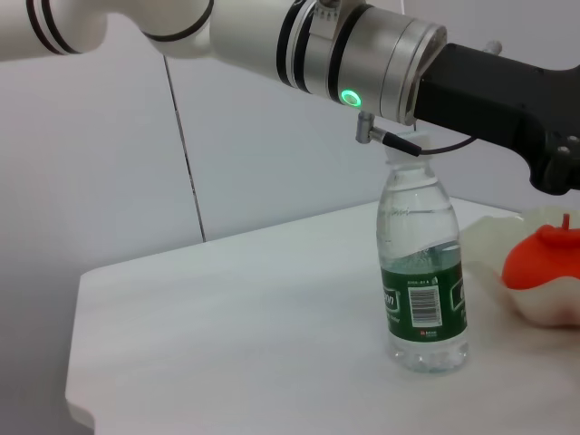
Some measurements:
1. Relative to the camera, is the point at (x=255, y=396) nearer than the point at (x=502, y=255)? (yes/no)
Yes
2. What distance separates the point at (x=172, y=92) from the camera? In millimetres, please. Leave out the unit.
842
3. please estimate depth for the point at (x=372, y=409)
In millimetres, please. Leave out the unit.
381
